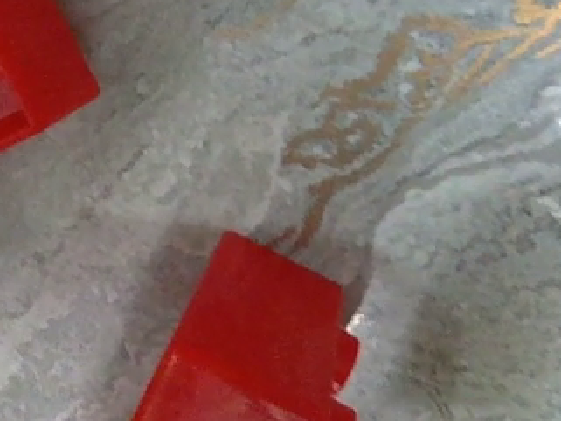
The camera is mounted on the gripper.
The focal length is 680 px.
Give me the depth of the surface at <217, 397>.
around 7.3 cm
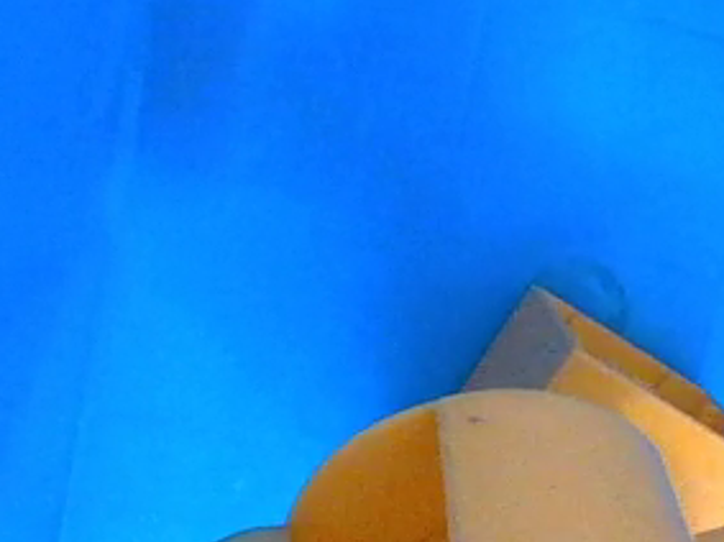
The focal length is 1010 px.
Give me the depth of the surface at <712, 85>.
around 13.5 cm
